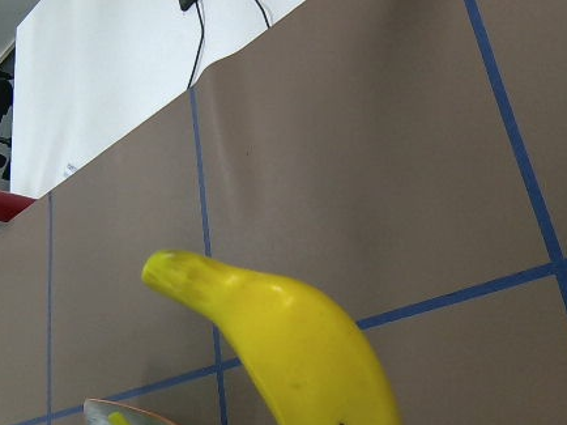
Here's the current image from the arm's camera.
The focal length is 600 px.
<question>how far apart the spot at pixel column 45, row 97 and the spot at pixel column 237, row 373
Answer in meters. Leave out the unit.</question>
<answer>1.030</answer>
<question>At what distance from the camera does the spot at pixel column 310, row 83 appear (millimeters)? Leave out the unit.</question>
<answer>713</answer>
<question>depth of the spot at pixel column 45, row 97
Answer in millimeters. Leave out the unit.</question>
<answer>1452</answer>
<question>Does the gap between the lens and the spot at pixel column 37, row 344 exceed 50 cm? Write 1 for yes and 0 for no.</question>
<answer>1</answer>
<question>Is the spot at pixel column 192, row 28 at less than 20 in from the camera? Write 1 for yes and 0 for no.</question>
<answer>0</answer>
